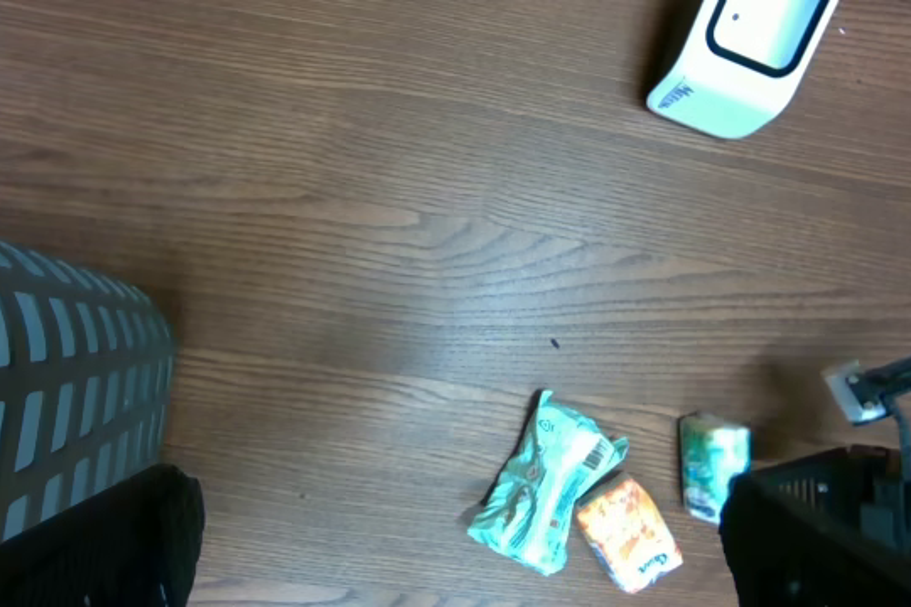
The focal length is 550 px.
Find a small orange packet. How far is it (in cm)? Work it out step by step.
Pixel: (619, 521)
Endpoints: (596, 552), (660, 514)
Size in pixels = √((660 - 596)² + (552 - 514)²) = 74 px
True size ≈ 5.5 cm
Depth = focal length × true size / size in pixels = 550 × 5.5 / 74 = 40.9 cm
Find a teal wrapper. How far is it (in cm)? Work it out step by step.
Pixel: (567, 454)
Endpoints: (511, 558), (587, 418)
Size in pixels = √((587 - 511)² + (558 - 418)²) = 159 px
True size ≈ 11.1 cm
Depth = focal length × true size / size in pixels = 550 × 11.1 / 159 = 38.4 cm
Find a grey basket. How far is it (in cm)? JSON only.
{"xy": [58, 397], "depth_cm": 20.3}
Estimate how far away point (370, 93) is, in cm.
40.7
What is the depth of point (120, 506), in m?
0.077
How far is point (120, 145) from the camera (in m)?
0.384
